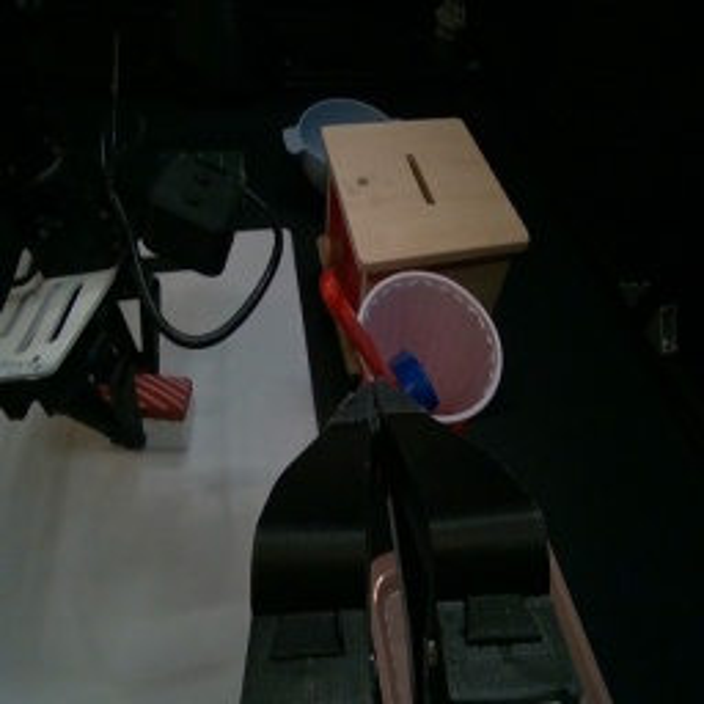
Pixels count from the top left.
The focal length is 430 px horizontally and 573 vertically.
**Question:** State how much farther from the camera the spot at (342, 312) is than the spot at (488, 622). Answer in millimeters.
**Answer:** The spot at (342, 312) is 137 millimetres farther back.

